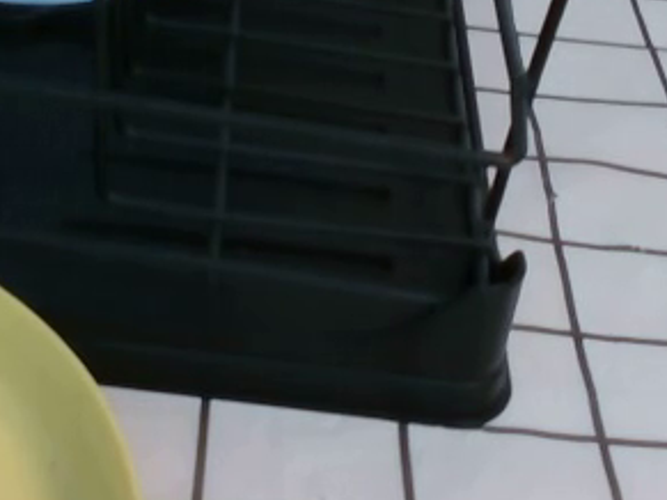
Is the surface at <459, 207> at less than 1m from the camera?
Answer: Yes
How far is the surface at <347, 184> beyond the surface at <118, 267> as seen from the camera (meters)? Tell me briefly.
Answer: Measured from the camera, the surface at <347, 184> sits behind the surface at <118, 267> by 0.067m.
The surface at <420, 306> — depth (meters)? Tell me briefly.
Answer: The depth of the surface at <420, 306> is 0.341m.
